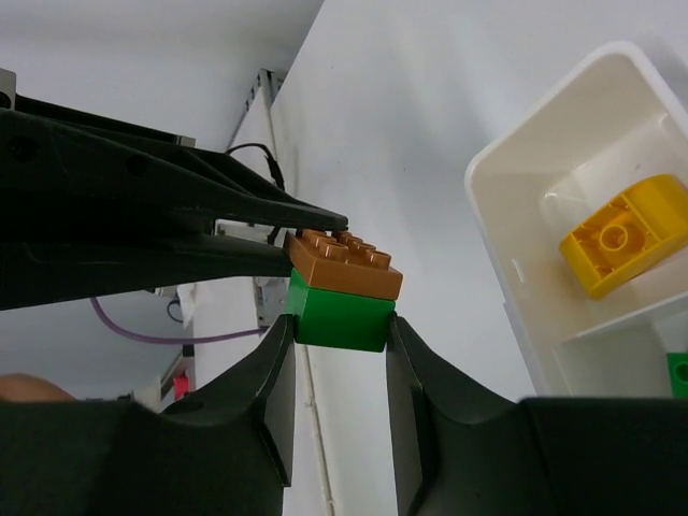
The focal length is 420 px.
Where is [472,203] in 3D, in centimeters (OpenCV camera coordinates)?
(6.6, -3.3, 23.2)

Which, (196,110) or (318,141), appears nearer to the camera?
(318,141)

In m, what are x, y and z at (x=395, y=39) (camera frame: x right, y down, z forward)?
(0.042, -0.216, 0.405)

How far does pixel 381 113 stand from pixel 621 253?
276mm

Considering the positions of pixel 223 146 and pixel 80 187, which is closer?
pixel 80 187

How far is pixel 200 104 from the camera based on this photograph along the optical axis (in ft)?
2.585

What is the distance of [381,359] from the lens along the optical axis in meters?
0.385

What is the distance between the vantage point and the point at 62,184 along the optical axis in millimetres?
132

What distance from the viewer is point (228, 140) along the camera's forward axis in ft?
2.886

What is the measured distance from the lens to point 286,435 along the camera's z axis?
11.1 centimetres

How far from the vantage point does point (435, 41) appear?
356mm

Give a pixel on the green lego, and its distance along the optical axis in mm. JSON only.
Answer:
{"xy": [342, 314], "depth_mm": 139}

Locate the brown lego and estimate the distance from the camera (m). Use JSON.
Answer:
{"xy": [344, 262], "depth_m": 0.136}

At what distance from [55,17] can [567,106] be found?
72.1 centimetres

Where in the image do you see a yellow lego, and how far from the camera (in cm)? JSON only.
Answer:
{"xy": [624, 237], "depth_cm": 20.2}

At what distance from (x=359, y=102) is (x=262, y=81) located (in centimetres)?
34.0

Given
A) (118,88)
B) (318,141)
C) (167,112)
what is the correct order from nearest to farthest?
(318,141), (118,88), (167,112)

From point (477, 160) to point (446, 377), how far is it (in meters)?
0.170

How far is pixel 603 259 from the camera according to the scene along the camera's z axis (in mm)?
207

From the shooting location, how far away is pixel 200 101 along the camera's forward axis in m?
0.780
